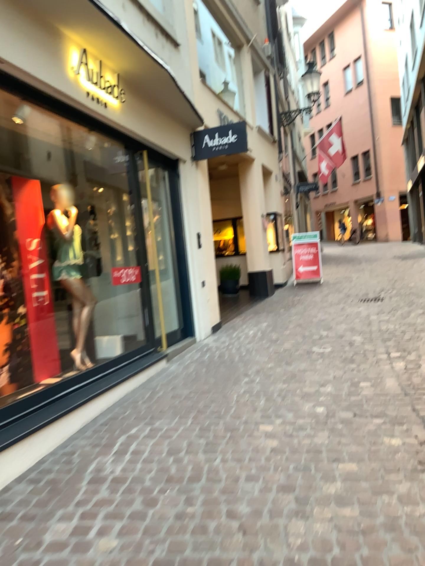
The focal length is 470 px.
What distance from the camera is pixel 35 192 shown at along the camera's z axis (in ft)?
13.6

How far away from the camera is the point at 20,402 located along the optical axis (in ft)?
10.1

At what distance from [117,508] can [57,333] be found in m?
2.38

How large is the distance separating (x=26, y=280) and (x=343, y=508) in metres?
3.06

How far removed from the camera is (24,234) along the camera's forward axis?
4.06 m

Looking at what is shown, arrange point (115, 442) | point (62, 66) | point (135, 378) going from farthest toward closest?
point (135, 378) → point (62, 66) → point (115, 442)

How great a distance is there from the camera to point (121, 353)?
4.66 metres

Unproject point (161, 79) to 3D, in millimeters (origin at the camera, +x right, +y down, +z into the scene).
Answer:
(-481, -1902, 4559)

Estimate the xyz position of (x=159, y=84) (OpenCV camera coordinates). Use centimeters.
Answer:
(-51, -188, 462)

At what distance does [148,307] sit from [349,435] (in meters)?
2.60

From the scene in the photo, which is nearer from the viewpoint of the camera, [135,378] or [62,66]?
[62,66]

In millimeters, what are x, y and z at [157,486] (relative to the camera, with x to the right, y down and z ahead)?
(-287, 1109, 2500)

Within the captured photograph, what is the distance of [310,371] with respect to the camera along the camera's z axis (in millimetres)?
4293

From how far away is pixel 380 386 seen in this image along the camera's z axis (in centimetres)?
376

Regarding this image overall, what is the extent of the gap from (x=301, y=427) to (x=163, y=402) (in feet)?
3.78

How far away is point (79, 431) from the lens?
10.6ft

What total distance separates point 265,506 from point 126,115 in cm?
353

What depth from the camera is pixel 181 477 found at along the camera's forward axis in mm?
2576

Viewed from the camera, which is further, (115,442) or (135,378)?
(135,378)

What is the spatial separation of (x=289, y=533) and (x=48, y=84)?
3.11 meters

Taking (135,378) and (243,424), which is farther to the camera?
(135,378)

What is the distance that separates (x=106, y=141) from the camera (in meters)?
4.58

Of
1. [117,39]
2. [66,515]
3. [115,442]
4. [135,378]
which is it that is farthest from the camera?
[135,378]
